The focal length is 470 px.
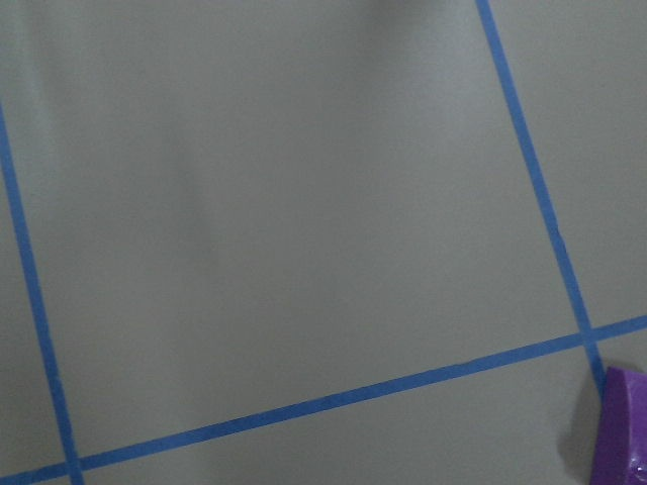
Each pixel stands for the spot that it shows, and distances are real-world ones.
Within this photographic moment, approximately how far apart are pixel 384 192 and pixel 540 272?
5.28 inches

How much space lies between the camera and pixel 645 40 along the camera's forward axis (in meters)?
0.375

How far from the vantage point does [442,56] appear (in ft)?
1.229

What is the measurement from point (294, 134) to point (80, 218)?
17.9cm

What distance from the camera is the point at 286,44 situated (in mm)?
376

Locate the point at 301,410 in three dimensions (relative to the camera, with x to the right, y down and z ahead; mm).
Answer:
(-17, 125, 354)

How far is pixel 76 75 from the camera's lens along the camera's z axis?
1.226 feet

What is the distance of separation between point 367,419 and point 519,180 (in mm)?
218

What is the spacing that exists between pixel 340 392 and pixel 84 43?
1.120 ft

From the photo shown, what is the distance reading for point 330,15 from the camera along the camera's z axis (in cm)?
37.8

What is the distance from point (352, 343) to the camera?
358 millimetres

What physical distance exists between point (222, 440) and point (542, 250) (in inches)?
11.14

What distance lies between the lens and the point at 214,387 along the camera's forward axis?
35.6cm

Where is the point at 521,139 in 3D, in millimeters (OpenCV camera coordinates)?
(155, -83, 370)

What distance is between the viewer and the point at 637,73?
373mm

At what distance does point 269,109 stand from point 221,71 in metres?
0.049

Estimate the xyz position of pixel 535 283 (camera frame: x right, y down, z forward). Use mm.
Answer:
(162, 29, 361)

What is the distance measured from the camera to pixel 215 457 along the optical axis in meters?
0.352
